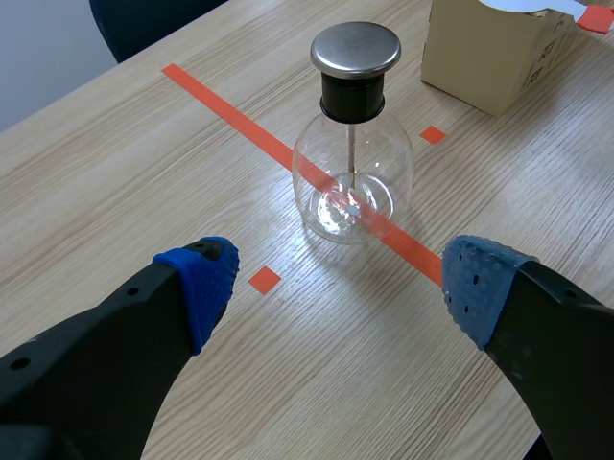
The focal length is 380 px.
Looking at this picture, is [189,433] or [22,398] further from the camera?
[189,433]

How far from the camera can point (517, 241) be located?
30.1cm

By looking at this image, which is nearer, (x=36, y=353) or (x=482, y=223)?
(x=36, y=353)

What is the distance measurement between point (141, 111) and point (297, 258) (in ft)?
0.910

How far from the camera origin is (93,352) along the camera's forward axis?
0.072m

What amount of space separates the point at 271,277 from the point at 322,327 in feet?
0.196

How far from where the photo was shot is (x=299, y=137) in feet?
0.905

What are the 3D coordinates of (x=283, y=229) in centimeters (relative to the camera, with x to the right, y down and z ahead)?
(-2.3, -0.7, 33.3)

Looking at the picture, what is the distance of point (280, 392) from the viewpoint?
0.264m

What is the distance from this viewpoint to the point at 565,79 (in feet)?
1.271

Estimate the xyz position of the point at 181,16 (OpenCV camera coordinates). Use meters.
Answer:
(-0.190, -0.328, 0.553)

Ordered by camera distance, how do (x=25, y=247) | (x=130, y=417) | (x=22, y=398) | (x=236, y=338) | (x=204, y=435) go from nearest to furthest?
(x=22, y=398), (x=130, y=417), (x=204, y=435), (x=236, y=338), (x=25, y=247)

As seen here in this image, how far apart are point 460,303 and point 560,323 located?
1.51 inches

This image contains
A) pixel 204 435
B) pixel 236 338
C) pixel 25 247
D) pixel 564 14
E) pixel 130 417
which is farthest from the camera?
pixel 25 247

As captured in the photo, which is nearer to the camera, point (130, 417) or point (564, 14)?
point (130, 417)

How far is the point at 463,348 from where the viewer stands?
0.867 feet

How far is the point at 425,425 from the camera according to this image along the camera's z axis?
0.795 ft

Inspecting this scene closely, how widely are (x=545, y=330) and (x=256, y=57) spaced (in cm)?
47.2

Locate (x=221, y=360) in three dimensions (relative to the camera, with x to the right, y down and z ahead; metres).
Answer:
(-0.066, 0.092, 0.280)

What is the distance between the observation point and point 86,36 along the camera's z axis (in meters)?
0.935

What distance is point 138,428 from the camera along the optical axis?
0.086 m

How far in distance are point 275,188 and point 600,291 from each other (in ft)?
0.894

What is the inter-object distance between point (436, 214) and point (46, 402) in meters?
0.306
